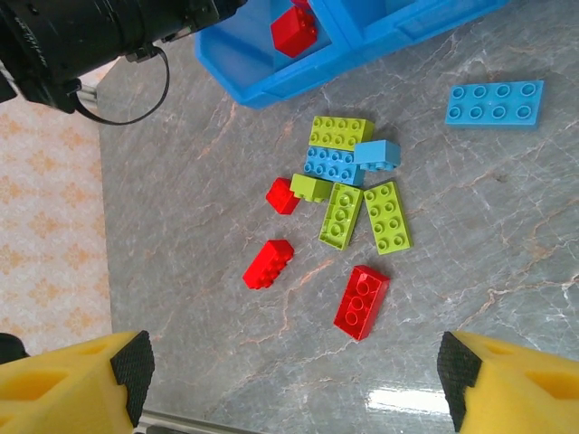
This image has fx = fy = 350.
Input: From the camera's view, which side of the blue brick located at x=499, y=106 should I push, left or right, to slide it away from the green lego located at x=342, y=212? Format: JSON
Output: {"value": "left"}
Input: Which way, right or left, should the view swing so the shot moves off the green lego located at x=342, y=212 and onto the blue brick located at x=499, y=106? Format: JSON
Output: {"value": "right"}
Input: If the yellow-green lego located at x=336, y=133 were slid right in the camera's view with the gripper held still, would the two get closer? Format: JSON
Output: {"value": "no"}
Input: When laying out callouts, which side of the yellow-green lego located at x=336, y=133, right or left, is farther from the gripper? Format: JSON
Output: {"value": "right"}
